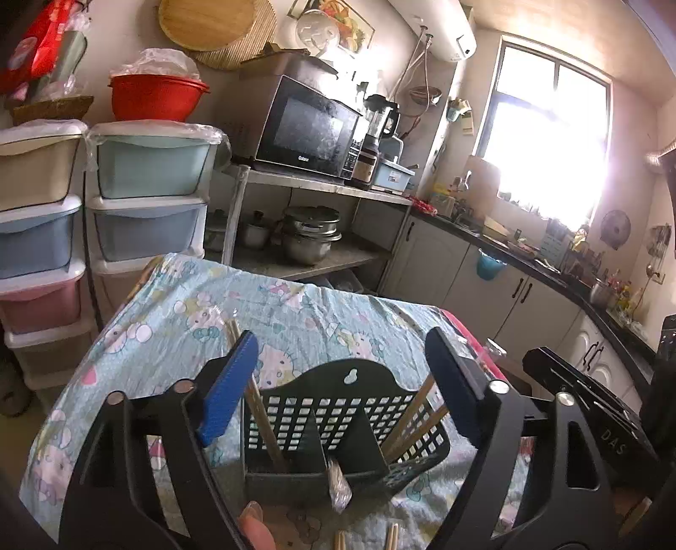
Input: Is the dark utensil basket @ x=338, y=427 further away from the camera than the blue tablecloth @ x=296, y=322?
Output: No.
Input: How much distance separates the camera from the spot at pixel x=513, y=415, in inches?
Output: 2.1 in.
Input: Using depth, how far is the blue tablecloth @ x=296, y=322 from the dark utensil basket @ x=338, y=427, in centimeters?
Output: 26.5 cm.
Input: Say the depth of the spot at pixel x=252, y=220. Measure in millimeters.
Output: 1025 mm.
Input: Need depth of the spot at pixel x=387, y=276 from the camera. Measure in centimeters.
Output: 169.0 cm.
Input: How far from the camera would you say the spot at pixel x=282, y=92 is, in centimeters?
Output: 56.6 cm.
